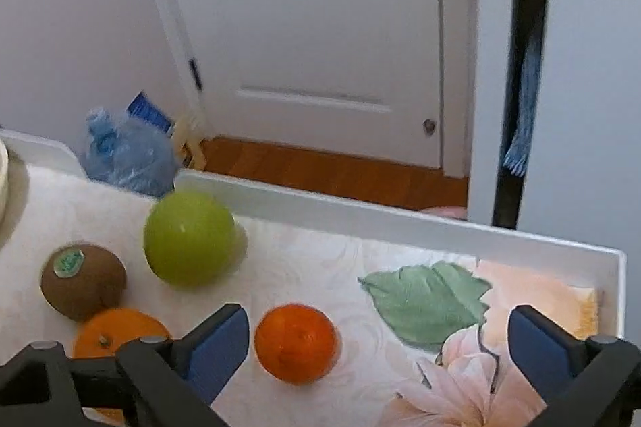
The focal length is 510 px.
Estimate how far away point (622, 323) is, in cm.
20.1
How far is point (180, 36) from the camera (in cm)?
137.3
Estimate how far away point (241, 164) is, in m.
1.529
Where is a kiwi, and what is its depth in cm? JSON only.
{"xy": [82, 280], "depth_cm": 25.0}
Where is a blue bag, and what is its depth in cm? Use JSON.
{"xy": [126, 157], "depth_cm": 97.6}
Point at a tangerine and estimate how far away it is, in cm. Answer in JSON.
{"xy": [296, 343], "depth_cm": 22.5}
